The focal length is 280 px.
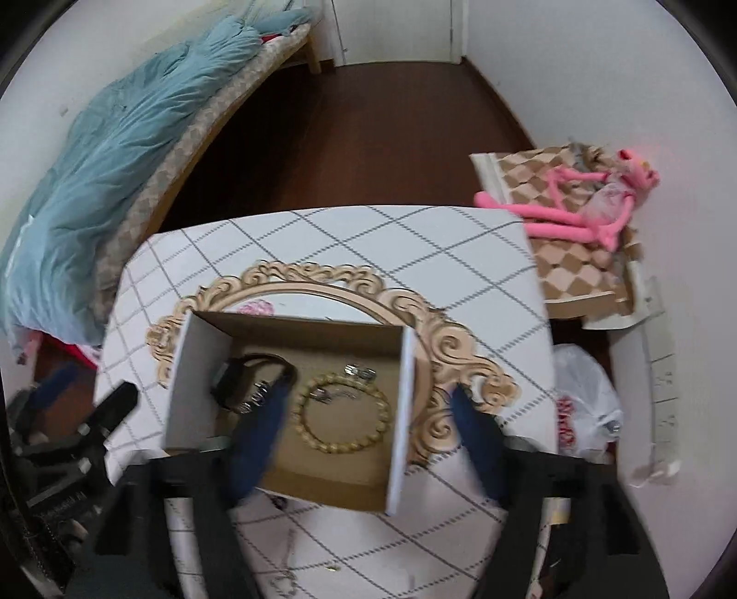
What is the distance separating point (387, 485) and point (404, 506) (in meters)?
0.025

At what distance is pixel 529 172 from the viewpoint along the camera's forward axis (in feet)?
1.880

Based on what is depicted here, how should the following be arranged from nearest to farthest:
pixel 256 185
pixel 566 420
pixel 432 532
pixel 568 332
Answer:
pixel 432 532 → pixel 566 420 → pixel 568 332 → pixel 256 185

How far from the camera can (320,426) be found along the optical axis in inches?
8.88

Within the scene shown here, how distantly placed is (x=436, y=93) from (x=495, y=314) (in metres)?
1.592

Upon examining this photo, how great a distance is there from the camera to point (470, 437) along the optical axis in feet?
0.294

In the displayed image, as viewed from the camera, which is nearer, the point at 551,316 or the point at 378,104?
the point at 551,316

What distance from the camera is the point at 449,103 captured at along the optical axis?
115.6 centimetres

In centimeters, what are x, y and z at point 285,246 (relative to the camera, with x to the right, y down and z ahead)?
(-9.1, -7.5, 30.4)

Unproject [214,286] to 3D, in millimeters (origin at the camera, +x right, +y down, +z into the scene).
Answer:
(-176, -31, 297)

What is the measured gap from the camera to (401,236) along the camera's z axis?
29.1cm

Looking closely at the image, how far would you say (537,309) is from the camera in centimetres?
24.2

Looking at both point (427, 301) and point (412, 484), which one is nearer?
point (412, 484)

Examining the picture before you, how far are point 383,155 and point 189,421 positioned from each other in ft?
3.626

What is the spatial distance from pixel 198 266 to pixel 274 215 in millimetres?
117

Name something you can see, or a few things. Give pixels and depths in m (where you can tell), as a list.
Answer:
- thin chain (286, 562)
- pink plush toy (594, 203): 0.446 m
- gold bead bracelet (341, 410)
- white plastic bag (585, 406): 0.431 m
- open cardboard box (406, 392): 0.162 m
- black band (240, 373)

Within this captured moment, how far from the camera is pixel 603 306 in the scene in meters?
0.448

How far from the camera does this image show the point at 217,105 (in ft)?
1.969
